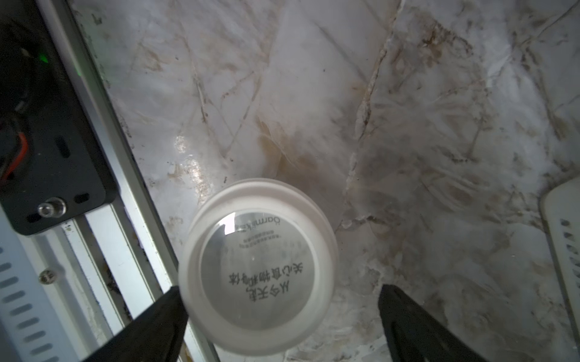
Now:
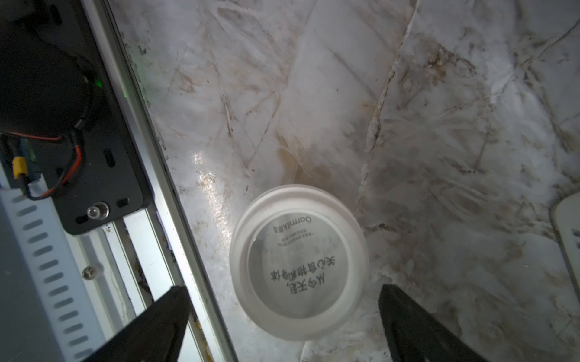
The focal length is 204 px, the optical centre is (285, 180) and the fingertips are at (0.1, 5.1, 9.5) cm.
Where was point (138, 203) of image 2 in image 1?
[100, 198]
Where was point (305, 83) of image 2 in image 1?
[288, 62]
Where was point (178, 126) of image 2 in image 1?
[144, 111]
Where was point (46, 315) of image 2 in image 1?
[2, 323]
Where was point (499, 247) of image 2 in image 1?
[488, 238]
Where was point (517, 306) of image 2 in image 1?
[502, 295]
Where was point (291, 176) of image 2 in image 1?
[274, 166]
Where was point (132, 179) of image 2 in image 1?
[91, 171]
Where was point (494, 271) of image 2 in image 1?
[481, 262]
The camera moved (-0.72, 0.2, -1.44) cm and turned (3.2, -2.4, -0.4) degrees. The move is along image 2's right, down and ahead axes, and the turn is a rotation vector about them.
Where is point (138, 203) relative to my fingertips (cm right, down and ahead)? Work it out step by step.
Same point in image 1: (100, 198)
Lens distortion: small
With the camera's turn undone = (100, 198) rotated by (-3.2, 2.4, 0.4) degrees = (114, 207)
Parallax in x = 114 - 138 = -24 px
Pixels from centre = 114 - 285 = -171 px
Depth = (focal length × move right - pixels from centre × move ahead) / parallax = (204 × (-0.72) - (-171) × (-1.44)) / (-24) = (-146.88 - 246.24) / (-24) = -393.12 / (-24) = 16.4 cm
Right of the camera ≈ -11.9 cm
Down from the camera ≈ 1.7 cm
Offset = (right, down, depth) - fingertips = (-11.9, 1.7, 16.4) - (0.1, 5.1, 9.5) = (-12.0, -3.4, 6.9) cm
Between the fingers? no
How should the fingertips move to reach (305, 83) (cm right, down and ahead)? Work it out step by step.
Same point in image 1: (288, 62)
Lens distortion: small
With the camera's turn undone = (288, 62) rotated by (-3.2, 2.4, 0.4) degrees = (297, 77)
Parallax in x = 297 - 305 = -8 px, too small to triangulate
Depth by eye ≈ 17.4 cm
Right of the camera ≈ 1.7 cm
Down from the camera ≈ -7.7 cm
Offset = (right, down, depth) - fingertips = (1.7, -7.7, 17.4) - (0.1, 5.1, 9.5) = (1.6, -12.8, 7.9) cm
Between the fingers? no
